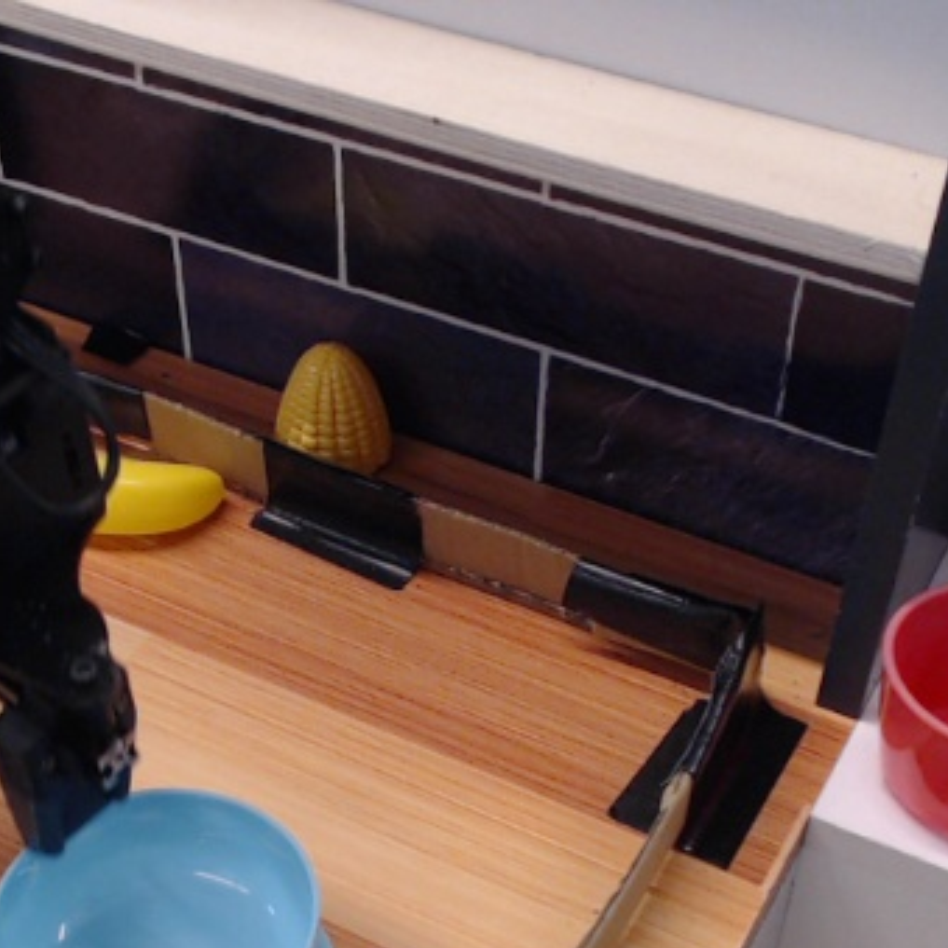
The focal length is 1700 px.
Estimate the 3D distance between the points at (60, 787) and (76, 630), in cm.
3.6
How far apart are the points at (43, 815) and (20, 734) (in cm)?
2.6
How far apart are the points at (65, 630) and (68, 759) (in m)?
0.03
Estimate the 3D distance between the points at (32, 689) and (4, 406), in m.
0.06
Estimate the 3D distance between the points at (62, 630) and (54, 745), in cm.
2.4
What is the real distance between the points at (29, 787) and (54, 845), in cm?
2.7
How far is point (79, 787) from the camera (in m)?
0.37
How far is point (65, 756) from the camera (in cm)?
34.6
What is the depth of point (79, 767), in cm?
35.2
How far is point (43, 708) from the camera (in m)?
0.34
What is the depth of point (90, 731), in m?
0.34
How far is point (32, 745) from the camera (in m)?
0.34
